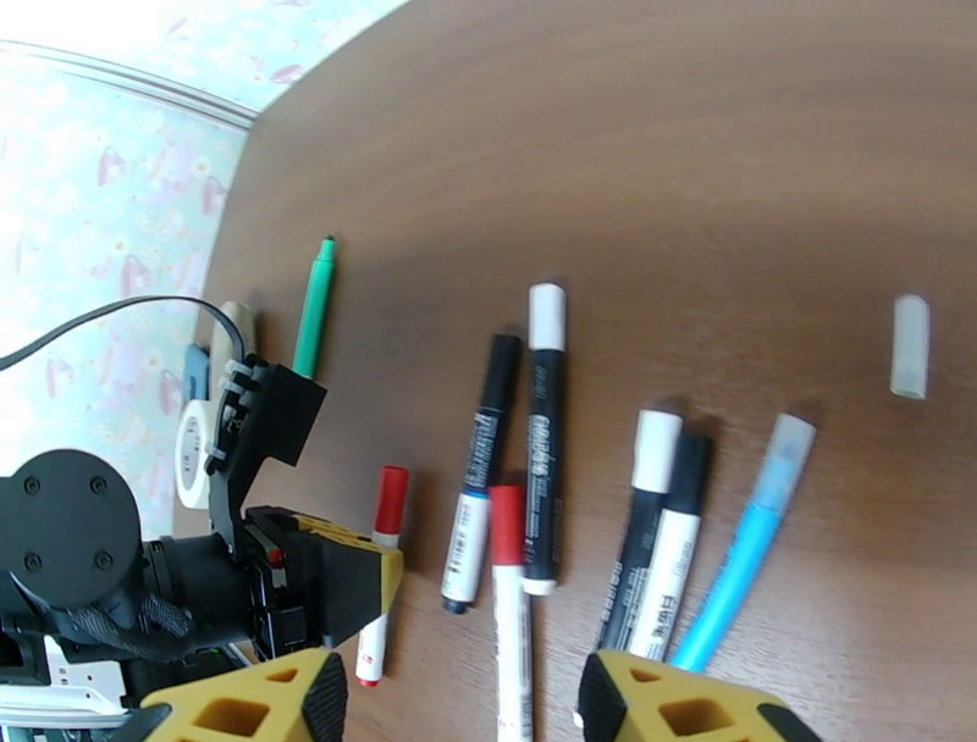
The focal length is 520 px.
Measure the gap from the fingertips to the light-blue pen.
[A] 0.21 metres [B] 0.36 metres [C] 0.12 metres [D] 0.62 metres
C
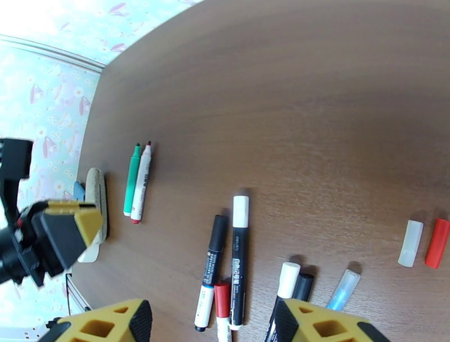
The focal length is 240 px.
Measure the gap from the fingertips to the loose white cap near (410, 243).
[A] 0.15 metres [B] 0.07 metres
A
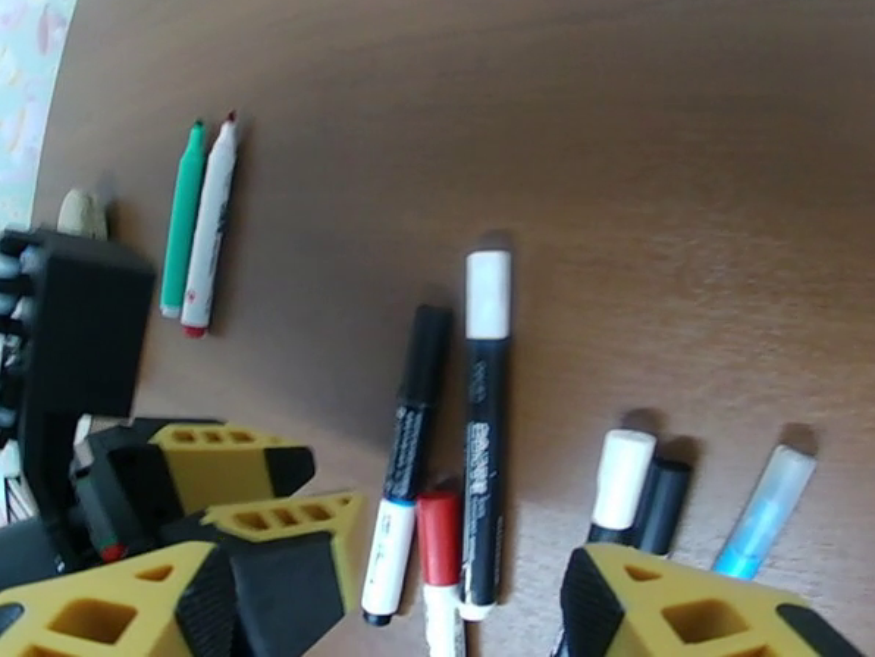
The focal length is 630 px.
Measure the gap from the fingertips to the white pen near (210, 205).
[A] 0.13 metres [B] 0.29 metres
B
